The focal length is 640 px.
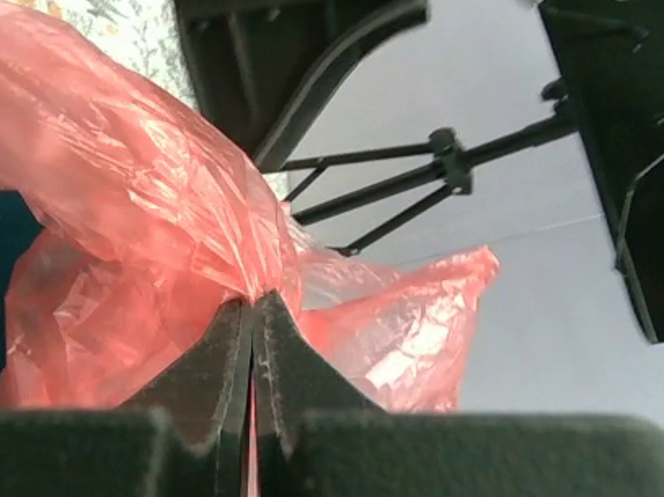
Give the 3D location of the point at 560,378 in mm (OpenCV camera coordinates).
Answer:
(241, 138, 719)

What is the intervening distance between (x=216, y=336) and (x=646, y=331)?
0.483 metres

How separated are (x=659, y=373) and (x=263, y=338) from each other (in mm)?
667

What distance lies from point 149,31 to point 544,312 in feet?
1.921

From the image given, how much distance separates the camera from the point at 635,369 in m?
0.689

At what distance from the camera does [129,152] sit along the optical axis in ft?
0.502

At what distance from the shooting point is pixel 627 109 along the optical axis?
0.534 metres

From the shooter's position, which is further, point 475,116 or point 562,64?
point 475,116

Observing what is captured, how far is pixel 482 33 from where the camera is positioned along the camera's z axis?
0.895 meters

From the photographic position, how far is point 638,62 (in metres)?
0.535

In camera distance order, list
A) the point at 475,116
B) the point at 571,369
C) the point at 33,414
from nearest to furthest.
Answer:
the point at 33,414 → the point at 571,369 → the point at 475,116

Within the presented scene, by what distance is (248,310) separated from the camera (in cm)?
12.8

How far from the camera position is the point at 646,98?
531mm

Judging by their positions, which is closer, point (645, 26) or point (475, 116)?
point (645, 26)

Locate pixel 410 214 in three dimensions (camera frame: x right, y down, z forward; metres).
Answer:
(0.082, -0.037, 0.700)

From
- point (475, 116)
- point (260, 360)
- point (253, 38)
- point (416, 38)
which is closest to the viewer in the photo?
point (260, 360)

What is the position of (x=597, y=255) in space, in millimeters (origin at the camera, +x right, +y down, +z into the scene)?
(290, 6, 739)

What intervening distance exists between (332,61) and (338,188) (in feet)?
2.242

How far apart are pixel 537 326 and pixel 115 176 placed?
666mm

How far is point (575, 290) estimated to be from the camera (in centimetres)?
73.9

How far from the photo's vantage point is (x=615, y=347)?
2.308ft

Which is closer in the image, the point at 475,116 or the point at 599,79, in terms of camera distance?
the point at 599,79

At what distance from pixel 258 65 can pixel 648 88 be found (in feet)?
1.297
